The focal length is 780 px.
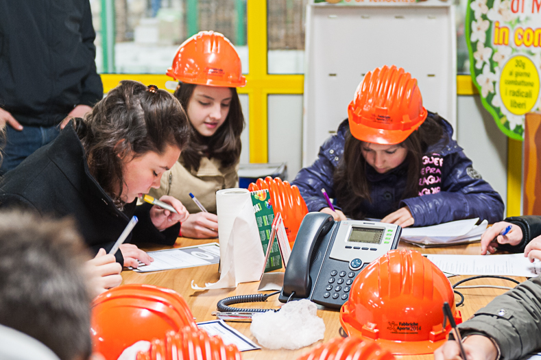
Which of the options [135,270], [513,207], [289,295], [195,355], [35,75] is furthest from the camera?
[513,207]

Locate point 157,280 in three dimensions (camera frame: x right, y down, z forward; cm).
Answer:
(-32, 29, 227)

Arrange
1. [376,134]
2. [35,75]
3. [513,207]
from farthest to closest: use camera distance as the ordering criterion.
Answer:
[513,207], [35,75], [376,134]

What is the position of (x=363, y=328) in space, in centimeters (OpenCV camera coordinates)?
(21, 33, 174)

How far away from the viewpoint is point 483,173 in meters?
4.94

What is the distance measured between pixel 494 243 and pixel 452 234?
154 millimetres

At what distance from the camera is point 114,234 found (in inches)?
102

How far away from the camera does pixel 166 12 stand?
17.0 ft

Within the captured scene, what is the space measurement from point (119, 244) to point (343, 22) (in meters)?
2.81

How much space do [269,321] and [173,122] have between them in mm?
924

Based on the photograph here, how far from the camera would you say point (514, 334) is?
155 centimetres

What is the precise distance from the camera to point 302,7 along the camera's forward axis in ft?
16.6

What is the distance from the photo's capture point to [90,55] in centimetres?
414

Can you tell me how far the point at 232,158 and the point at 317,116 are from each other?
1485mm

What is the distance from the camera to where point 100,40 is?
17.1ft

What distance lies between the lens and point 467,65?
4925mm

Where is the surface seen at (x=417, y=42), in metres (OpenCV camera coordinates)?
(0.89, -0.83, 4.67)

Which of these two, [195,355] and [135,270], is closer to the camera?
[195,355]

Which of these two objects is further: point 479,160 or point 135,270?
point 479,160

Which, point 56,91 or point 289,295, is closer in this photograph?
point 289,295

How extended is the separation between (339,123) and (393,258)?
10.3 ft

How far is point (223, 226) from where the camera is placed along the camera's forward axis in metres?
2.17

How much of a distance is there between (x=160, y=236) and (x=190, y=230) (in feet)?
0.41
